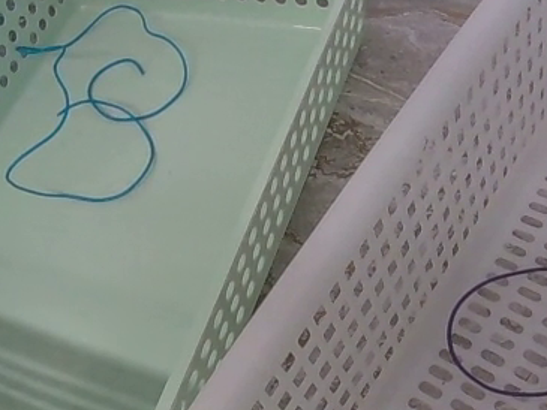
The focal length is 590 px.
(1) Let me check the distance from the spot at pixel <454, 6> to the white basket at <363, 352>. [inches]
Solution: 10.5 in
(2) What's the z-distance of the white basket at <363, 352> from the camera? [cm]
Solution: 25.2 cm
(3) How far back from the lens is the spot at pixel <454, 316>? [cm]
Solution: 29.0 cm
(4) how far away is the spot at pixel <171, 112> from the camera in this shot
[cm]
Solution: 39.9 cm
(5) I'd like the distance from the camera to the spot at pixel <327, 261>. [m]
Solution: 0.208 m
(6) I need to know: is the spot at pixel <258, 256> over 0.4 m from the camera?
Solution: no
